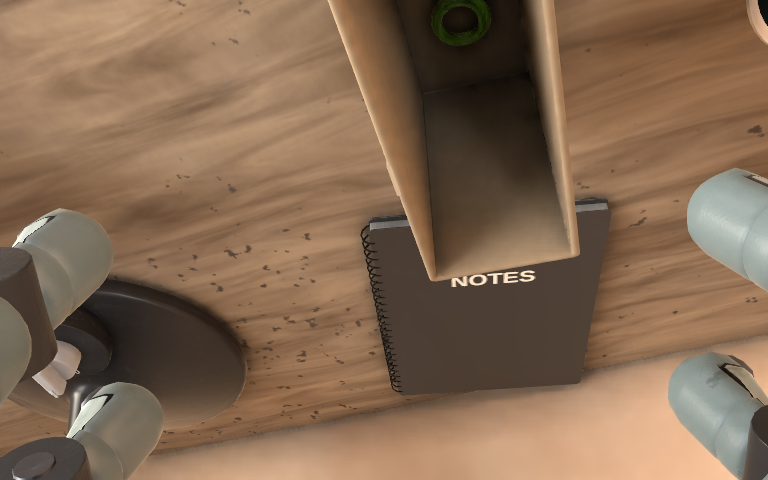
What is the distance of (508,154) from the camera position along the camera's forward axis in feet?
1.11

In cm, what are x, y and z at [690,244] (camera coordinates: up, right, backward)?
(-0.3, 20.4, -48.3)

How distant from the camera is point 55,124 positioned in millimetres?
398

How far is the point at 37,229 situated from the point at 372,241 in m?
0.34

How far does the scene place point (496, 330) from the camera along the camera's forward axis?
0.54 meters

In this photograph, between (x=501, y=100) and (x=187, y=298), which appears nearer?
(x=501, y=100)

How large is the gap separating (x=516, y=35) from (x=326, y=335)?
288 mm

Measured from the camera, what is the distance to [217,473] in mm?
677

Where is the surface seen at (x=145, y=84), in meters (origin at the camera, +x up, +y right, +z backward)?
(0.081, -0.124, -0.378)

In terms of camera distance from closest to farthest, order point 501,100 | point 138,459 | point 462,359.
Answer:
point 138,459 → point 501,100 → point 462,359

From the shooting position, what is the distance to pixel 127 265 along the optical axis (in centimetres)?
49.0

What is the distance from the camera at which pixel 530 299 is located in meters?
0.51

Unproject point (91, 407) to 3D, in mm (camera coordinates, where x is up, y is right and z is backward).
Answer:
(-32, -55, -137)

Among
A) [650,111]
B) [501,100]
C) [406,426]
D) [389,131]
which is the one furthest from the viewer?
[406,426]

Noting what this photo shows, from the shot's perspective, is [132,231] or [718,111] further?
[132,231]

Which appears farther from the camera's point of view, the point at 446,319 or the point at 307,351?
the point at 307,351

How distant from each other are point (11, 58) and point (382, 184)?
208 millimetres

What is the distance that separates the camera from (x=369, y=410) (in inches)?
25.61

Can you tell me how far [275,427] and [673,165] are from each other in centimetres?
42.5

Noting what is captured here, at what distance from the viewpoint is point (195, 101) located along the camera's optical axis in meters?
0.39

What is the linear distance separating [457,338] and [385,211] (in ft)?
0.45

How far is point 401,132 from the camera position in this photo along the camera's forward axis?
0.922ft

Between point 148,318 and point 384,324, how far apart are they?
166mm
